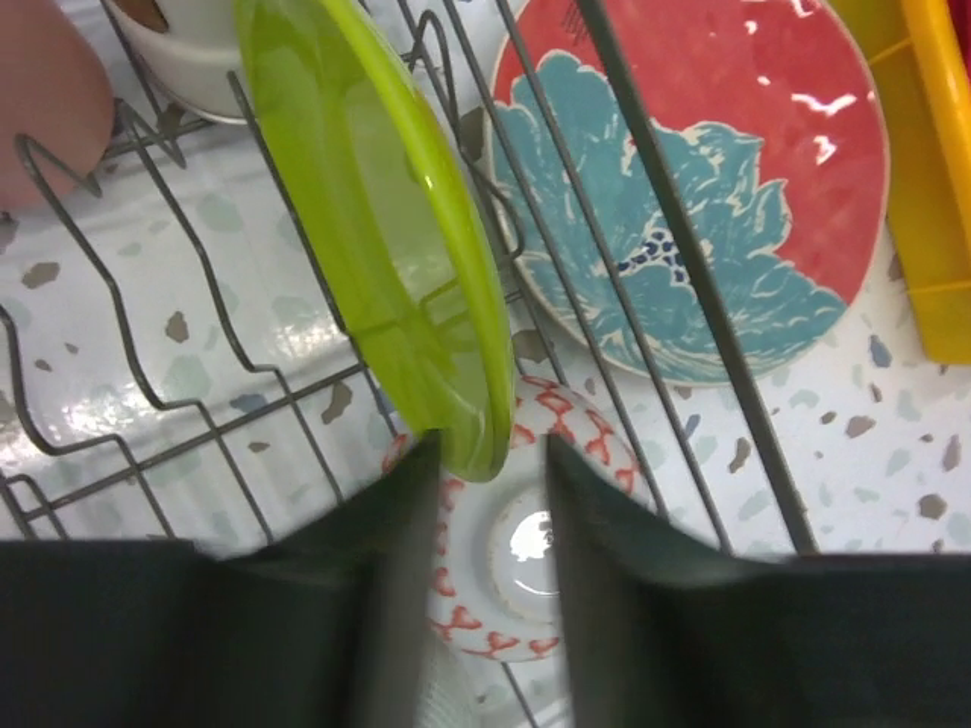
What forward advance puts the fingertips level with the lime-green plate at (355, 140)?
about 2.4 in

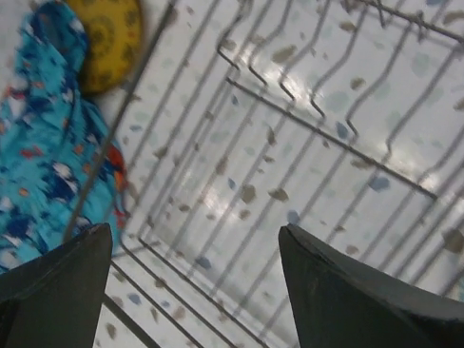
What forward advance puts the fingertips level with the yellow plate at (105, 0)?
about 14.9 in

